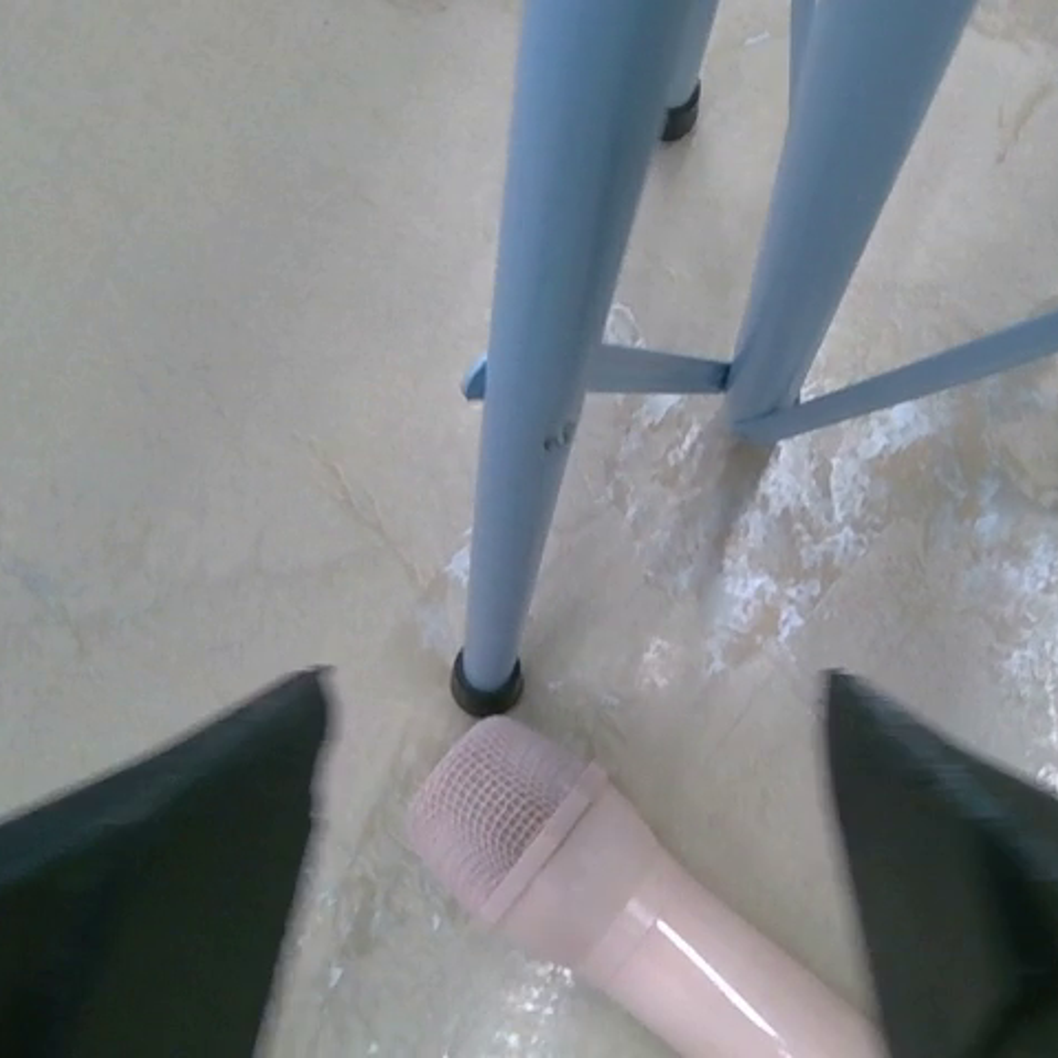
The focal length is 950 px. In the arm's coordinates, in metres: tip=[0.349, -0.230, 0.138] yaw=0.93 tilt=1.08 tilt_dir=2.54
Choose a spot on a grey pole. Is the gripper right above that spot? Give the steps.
Grey pole: pixel (600, 49)
Spot straight below the gripper: (618, 728)
Offset right in the picture ≈ 0.010 m
Offset up in the picture ≈ 0.045 m
Picture right, in the arm's axes = (cos(yaw), sin(yaw)) = (cos(0.93), sin(0.93)) = (0.598, 0.802)
Picture up, in the arm's axes = (-sin(yaw), cos(yaw)) = (-0.802, 0.598)
Move = offset right × picture right + offset up × picture up = 0.010 × (0.598, 0.802) + 0.045 × (-0.802, 0.598) = (-0.030, 0.035) m
Target = tip + move = (0.349, -0.230) + (-0.030, 0.035) = (0.319, -0.195) m
Length of the move = √((-0.030)² + 0.035²) = 0.046 m
Lined up (within 0.02 m)? 0.046 ≥ 0.02, so no
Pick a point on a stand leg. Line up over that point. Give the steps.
Stand leg: pixel (873, 54)
Spot straight below the gripper: (618, 728)
Offset right in the picture ≈ 0.043 m
Offset up in the picture ≈ 0.081 m
Picture right, in the arm's axes = (cos(yaw), sin(yaw)) = (cos(0.93), sin(0.93)) = (0.598, 0.802)
Picture up, in the arm's axes = (-sin(yaw), cos(yaw)) = (-0.802, 0.598)
Move = offset right × picture right + offset up × picture up = 0.043 × (0.598, 0.802) + 0.081 × (-0.802, 0.598) = (-0.039, 0.083) m
Target = tip + move = (0.349, -0.230) + (-0.039, 0.083) = (0.310, -0.147) m
Length of the move = √((-0.039)² + 0.083²) = 0.092 m
Lined up to begin with (within 0.02 m)? 0.092 ≥ 0.02, so no
